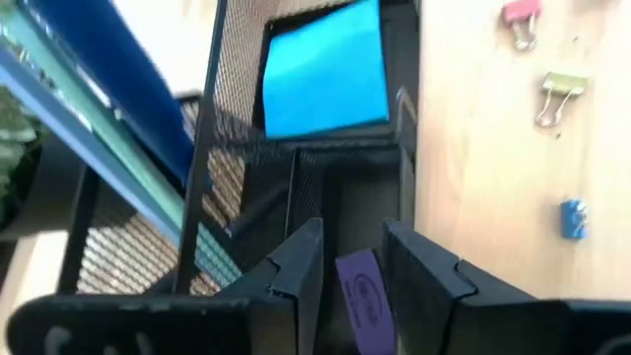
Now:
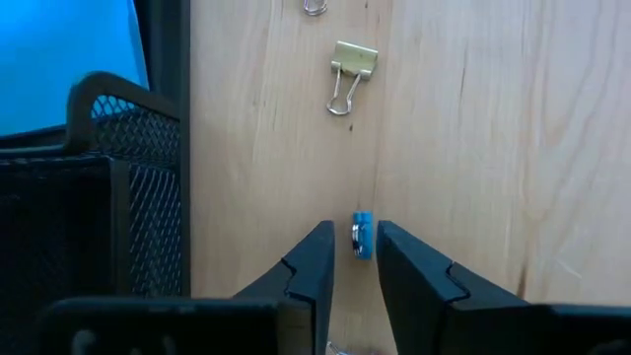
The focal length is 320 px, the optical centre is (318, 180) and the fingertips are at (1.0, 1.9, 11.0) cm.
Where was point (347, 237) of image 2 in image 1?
[555, 221]
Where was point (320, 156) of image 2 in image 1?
[529, 157]
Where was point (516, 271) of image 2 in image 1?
out of view
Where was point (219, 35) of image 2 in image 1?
[441, 67]
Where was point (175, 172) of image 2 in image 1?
[410, 164]
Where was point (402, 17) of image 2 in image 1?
[613, 48]
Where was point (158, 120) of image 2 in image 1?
[407, 125]
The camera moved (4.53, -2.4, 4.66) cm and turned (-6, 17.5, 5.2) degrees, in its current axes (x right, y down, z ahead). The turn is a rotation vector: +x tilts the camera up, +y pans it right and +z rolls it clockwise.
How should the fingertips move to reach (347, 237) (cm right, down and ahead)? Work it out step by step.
Match in image 1: (555, 221)
Lens distortion: small
With the camera's turn undone = (555, 221) rotated by (6, -17.5, -5.2) degrees = (429, 169)
Parallax in x = 429 − 347 = 82 px
Pixels from centre = 429 − 318 = 111 px
Depth = (focal length × move right − pixels from centre × move ahead) / parallax = (320 × 4.53 − 111 × 4.66) / 82 = (1449.6 − 517.26) / 82 = 932.34 / 82 = 11.4 cm
Right of the camera = (x − centre x) × depth / focal length = (347 − 318) × 11.4 / 320 = 1.0 cm
Down from the camera = (y − centre y) × depth / focal length = (237 − 180) × 11.4 / 320 = 2.0 cm
From the fingertips = (right, down, depth) − fingertips = (1.0, 2.0, 11.4) − (1.0, 1.9, 11.0) = (0.0, 0.1, 0.4) cm
Between the fingers? yes
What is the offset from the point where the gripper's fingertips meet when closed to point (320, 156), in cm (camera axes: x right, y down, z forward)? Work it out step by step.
Match in image 1: (529, 157)
Lens distortion: small
With the camera's turn undone = (529, 157) rotated by (6, -17.5, -5.2) degrees = (407, 115)
Parallax in x = 407 − 320 = 87 px
Pixels from centre = 407 − 318 = 89 px
Depth = (focal length × move right − pixels from centre × move ahead) / parallax = (320 × 4.53 − 89 × 4.66) / 87 = (1449.6 − 414.74) / 87 = 1034.86 / 87 = 11.9 cm
Right of the camera = (x − centre x) × depth / focal length = (320 − 318) × 11.9 / 320 = 0.1 cm
Down from the camera = (y − centre y) × depth / focal length = (156 − 180) × 11.9 / 320 = -0.9 cm
From the fingertips = (right, down, depth) − fingertips = (0.1, -0.9, 11.9) − (1.0, 1.9, 11.0) = (-0.9, -2.8, 0.9) cm
Between the fingers? no
